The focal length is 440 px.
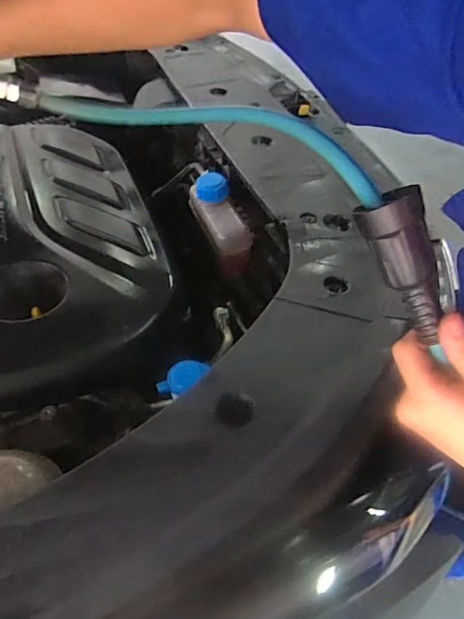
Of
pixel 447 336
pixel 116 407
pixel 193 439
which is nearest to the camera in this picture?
pixel 447 336

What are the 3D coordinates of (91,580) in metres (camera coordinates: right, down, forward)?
(-0.101, 0.193, 0.317)

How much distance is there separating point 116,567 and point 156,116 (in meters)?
0.380

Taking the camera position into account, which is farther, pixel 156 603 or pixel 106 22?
pixel 106 22

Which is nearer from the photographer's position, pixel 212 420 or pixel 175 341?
pixel 212 420

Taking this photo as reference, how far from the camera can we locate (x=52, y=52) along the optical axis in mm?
381

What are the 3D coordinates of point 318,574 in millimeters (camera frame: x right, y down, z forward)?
(64, 197, 330)

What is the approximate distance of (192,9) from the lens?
13.21 inches

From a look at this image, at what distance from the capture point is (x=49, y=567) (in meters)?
0.329

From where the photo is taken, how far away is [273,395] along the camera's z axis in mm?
452

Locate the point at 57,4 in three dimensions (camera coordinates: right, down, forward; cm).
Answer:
(-13.1, -22.9, 33.4)

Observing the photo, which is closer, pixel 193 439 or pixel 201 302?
pixel 193 439

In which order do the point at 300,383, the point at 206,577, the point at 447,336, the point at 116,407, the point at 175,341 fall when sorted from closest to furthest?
1. the point at 447,336
2. the point at 206,577
3. the point at 300,383
4. the point at 116,407
5. the point at 175,341

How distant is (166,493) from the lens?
0.370 m

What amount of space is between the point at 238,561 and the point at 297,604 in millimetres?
49

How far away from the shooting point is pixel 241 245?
839mm

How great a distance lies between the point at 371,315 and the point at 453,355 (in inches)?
10.36

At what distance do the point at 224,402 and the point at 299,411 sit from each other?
7.5 centimetres

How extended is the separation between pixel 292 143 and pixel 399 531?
0.726 meters

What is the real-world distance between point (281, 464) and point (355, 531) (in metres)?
0.077

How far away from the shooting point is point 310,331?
20.54 inches

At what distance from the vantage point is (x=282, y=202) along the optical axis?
742 millimetres

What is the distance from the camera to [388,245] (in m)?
0.271
